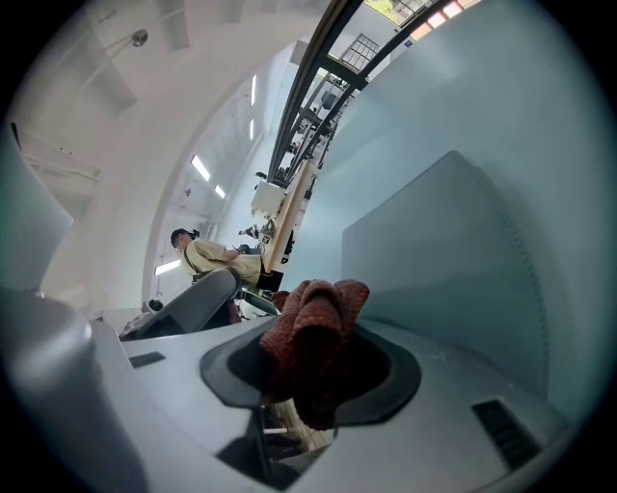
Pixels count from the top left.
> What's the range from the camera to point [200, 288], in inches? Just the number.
3.8
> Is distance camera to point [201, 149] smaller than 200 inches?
yes
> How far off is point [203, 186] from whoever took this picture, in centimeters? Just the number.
393.2
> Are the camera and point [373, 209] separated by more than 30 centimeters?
no
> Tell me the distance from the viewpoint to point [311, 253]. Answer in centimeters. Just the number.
28.6
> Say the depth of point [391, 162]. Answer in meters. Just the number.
0.157
